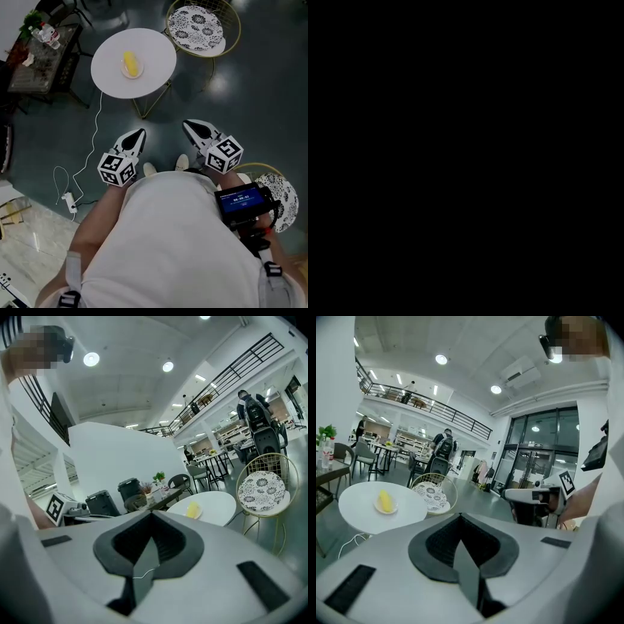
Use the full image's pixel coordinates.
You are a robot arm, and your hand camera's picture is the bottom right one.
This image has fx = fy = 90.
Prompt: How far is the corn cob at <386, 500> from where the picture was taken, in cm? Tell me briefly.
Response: The distance between the lens and the corn cob at <386, 500> is 32.3 cm.

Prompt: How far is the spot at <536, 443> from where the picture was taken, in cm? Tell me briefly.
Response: The distance between the lens and the spot at <536, 443> is 364.4 cm.

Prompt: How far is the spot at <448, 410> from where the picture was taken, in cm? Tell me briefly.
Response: The distance between the lens and the spot at <448, 410> is 426.7 cm.

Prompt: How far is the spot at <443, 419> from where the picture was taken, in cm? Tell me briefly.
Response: The distance between the lens and the spot at <443, 419> is 406.2 cm.

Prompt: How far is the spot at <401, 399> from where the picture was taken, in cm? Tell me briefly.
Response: The distance between the lens and the spot at <401, 399> is 315.3 cm.

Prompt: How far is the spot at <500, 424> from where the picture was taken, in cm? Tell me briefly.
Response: The distance between the lens and the spot at <500, 424> is 530.6 cm.

